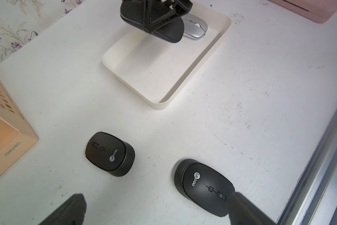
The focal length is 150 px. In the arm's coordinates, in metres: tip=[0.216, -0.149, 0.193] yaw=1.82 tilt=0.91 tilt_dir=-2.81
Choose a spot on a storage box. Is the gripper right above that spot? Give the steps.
Storage box: at (154, 74)
Going straight down, the gripper lands at: (168, 193)
Error right in the image ≈ -0.026 m
Error up in the image ≈ 0.235 m
Image right, in the arm's axes = (cos(yaw), sin(yaw)) = (cos(1.82), sin(1.82)) = (-0.247, 0.969)
Image up, in the arm's axes = (-sin(yaw), cos(yaw)) = (-0.969, -0.247)
Move = error right × image right + error up × image up = -0.026 × (-0.247, 0.969) + 0.235 × (-0.969, -0.247) = (-0.221, -0.083) m
Target = tip + move = (0.216, -0.149) + (-0.221, -0.083) = (-0.005, -0.232) m
Length of the move = √((-0.221)² + (-0.083)²) = 0.236 m
Lined up (within 0.02 m)? 0.236 ≥ 0.02, so no
